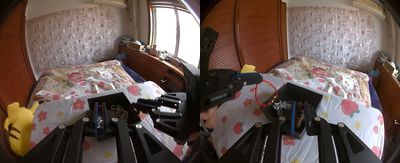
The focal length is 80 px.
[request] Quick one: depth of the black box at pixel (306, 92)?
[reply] 23.2cm
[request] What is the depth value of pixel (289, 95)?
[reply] 27.0cm
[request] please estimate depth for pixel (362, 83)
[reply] 76.0cm
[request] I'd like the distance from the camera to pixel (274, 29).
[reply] 88.6cm
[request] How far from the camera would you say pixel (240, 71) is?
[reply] 67.3cm
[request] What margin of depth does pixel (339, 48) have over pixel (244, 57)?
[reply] 87.7cm
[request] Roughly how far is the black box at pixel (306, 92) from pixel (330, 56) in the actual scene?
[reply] 183.9cm
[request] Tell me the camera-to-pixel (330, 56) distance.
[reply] 174.4cm
